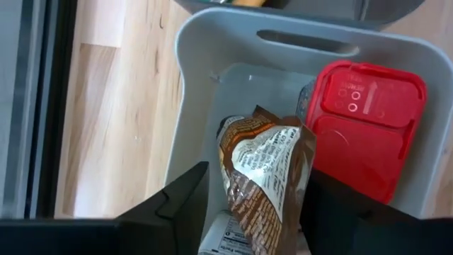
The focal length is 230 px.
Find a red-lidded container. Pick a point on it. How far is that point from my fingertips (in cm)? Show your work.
Where the fingertips would meet: at (249, 169), depth ≈ 11.0 cm
Red-lidded container: at (364, 127), depth ≈ 10.4 cm
Ahead = object depth − fingertip depth = 10.4 − 11.0 = -0.6 cm
Right of the fingertips ≈ 5.2 cm
Down from the fingertips ≈ -2.0 cm
Straight-line distance = √(ahead² + right² + down²) = √((-0.6)² + 5.2² + (-2.0)²) = 5.6 cm
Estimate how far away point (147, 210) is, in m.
0.062
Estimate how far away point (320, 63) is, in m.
0.156
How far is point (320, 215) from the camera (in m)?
0.076
